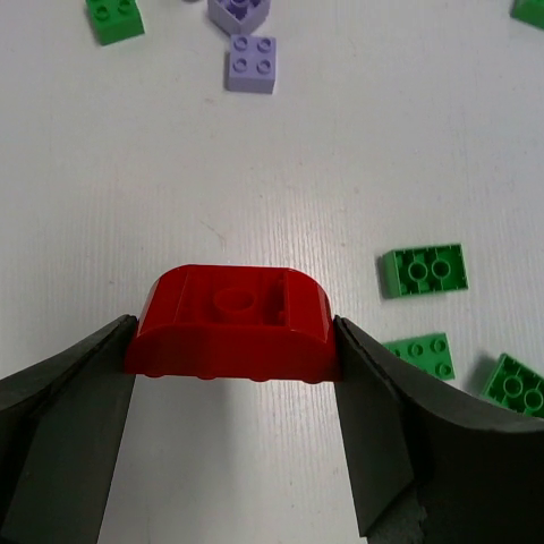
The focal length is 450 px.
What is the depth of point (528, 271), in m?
0.317
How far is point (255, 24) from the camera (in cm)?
31.6
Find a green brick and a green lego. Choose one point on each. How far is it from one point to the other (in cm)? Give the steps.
Green brick: pixel (515, 385), depth ≈ 28.8 cm
Green lego: pixel (416, 271), depth ≈ 29.7 cm
Gap in the image plane ≈ 9.8 cm
Depth gap = 29.7 - 28.8 = 0.9 cm
Total distance = sqrt(gap in the image plane^2 + depth gap^2) = sqrt(9.8^2 + 0.9^2) = 9.8 cm
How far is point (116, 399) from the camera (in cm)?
12.3
